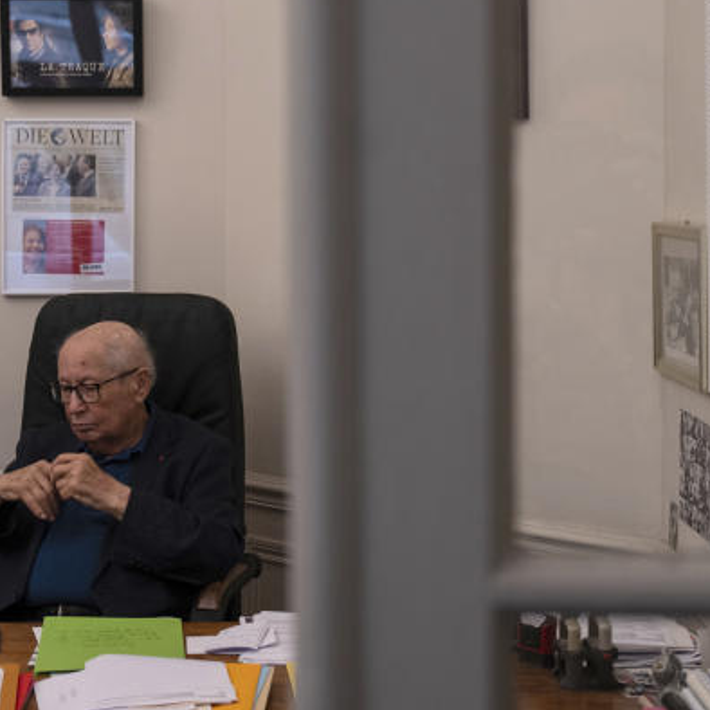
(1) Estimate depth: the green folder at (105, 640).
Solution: It's roughly 251.5 cm from the lens.
